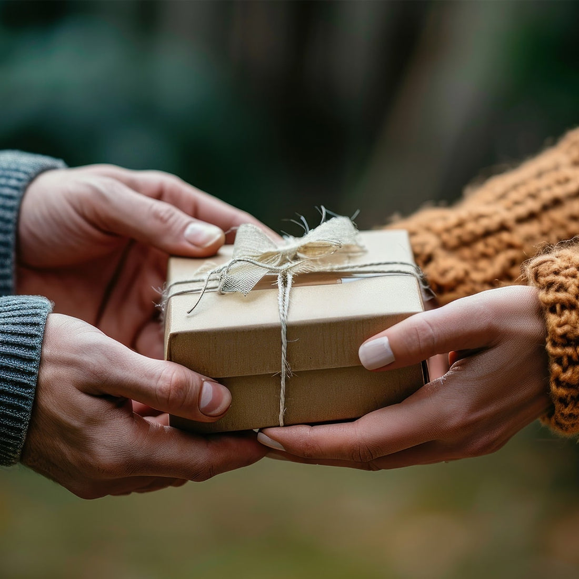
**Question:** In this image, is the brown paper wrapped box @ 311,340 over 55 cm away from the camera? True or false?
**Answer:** False

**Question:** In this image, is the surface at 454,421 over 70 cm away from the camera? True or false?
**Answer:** False

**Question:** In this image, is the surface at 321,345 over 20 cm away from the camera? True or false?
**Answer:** True

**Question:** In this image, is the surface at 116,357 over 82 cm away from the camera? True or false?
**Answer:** False

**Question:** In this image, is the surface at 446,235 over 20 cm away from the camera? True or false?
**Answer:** True

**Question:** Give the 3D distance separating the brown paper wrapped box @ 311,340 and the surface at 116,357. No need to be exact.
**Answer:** Roughly 0.10 m

